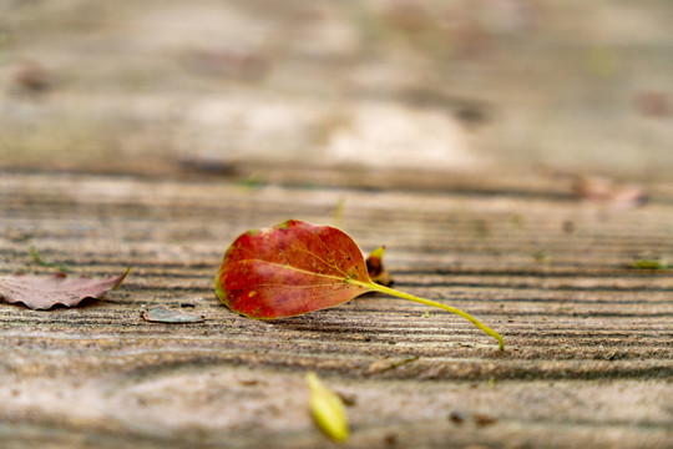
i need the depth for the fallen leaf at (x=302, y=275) 0.14 metres
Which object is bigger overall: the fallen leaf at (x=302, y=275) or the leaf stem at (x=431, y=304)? the fallen leaf
